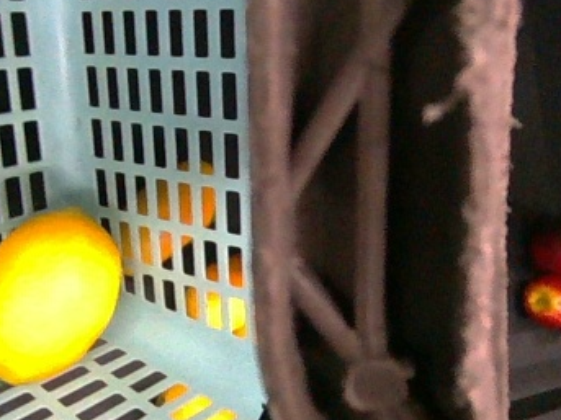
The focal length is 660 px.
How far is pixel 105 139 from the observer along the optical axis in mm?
324

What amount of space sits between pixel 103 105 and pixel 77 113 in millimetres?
19

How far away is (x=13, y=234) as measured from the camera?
0.979 ft

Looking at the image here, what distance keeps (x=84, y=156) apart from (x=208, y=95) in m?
0.087

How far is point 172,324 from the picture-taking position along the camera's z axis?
31.9 cm

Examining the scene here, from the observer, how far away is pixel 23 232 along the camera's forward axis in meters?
0.297

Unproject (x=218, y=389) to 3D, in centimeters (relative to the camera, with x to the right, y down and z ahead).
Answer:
(-2.8, 8.2, 29.9)

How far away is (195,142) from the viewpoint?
28.9 centimetres

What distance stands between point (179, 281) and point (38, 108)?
111mm

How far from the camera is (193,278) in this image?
30.9 centimetres

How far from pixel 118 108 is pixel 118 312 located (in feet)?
0.344

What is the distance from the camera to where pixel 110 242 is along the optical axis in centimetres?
31.5

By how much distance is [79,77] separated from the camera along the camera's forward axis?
0.323m

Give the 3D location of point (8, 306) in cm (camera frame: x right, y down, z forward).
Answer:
(-11.9, 4.2, 28.8)

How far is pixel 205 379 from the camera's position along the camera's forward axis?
0.302 meters

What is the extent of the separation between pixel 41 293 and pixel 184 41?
5.00 inches

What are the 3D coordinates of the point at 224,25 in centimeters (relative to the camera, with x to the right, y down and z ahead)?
(-2.3, -7.6, 26.6)
